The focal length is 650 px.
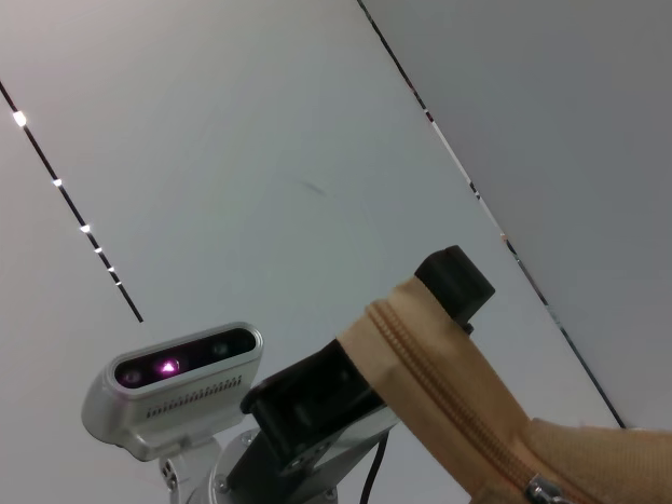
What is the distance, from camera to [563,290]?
2.531 feet

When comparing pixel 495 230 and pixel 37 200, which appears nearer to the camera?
pixel 37 200

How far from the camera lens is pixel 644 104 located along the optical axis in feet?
1.874

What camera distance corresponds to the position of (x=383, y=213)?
76.8 cm

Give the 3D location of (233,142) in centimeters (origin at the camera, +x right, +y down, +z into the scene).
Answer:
(-11.6, -12.4, 74.3)

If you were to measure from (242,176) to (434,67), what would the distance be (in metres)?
0.253

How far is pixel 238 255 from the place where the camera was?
2.389ft

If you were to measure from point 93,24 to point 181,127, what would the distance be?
14.6cm

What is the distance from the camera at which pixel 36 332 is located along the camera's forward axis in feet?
2.225

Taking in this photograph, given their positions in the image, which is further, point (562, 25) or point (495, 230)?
point (495, 230)

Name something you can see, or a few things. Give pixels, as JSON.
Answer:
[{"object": "zipper", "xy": [453, 398]}]

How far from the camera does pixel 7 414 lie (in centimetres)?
66.4

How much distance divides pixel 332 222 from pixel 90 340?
290 millimetres

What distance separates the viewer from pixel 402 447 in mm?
738

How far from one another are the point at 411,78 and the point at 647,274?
1.145 feet

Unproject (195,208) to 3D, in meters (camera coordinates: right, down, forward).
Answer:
(-0.155, -0.048, 0.725)

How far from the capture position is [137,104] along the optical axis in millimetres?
727

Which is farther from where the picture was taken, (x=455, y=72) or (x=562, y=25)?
(x=455, y=72)
